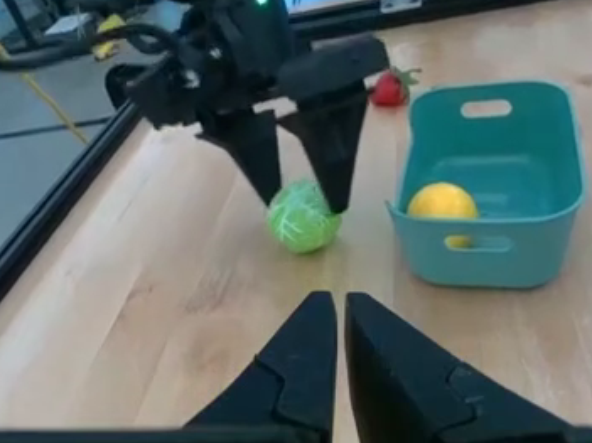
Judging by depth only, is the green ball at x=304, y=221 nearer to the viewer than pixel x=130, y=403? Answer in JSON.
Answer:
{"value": false}
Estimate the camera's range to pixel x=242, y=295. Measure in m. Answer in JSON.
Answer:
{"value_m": 0.366}
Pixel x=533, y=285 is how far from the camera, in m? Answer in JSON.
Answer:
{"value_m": 0.307}
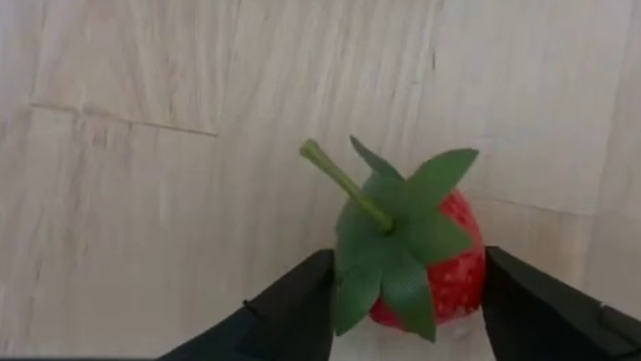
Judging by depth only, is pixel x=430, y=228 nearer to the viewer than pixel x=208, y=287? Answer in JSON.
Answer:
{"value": true}
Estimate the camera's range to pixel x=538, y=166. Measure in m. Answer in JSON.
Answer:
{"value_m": 0.104}
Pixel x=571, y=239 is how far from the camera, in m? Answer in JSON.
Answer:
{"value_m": 0.104}
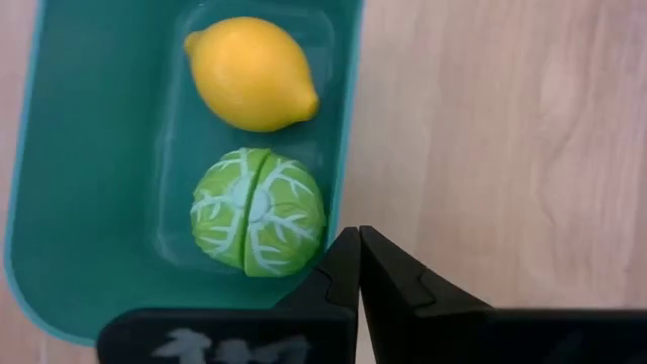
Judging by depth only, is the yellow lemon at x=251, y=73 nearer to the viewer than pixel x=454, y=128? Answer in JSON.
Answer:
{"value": true}
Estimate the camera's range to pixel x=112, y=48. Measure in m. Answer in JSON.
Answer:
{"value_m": 0.132}
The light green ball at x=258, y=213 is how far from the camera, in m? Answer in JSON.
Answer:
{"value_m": 0.115}
